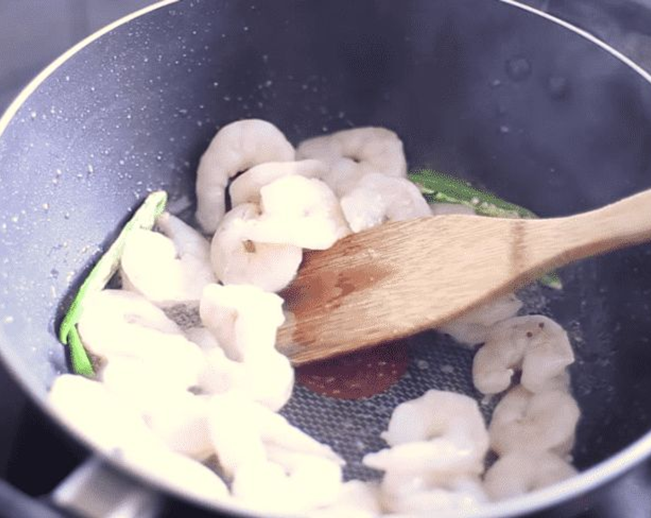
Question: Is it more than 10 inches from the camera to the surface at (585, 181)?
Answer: yes

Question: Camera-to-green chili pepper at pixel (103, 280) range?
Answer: 19.9 inches

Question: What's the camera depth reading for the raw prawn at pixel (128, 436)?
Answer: 16.1 inches

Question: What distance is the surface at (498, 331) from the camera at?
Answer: 19.8 inches

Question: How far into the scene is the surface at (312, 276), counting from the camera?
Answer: 19.8 inches

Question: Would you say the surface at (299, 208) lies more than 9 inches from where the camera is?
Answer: yes

